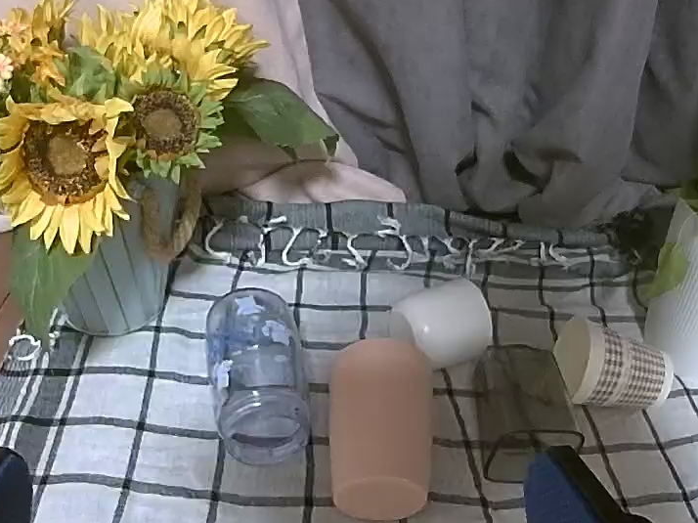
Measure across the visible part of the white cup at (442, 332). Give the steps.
Physical size ~ 6.4 cm
Endpoints: (429, 288), (453, 366)
Size in the image = sqrt((453 - 429)**2 + (366 - 288)**2) = 82 px
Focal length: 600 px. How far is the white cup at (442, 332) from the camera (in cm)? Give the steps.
Distance from the camera = focal length * physical size / size in the image = 600 * 6.4 / 82 = 46.8 cm
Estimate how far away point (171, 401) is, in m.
0.447
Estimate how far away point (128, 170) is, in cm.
34.3
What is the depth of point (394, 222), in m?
0.600
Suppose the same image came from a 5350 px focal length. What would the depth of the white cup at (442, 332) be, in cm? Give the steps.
Distance from the camera = focal length * physical size / size in the image = 5350 * 6.4 / 82 = 417.6 cm
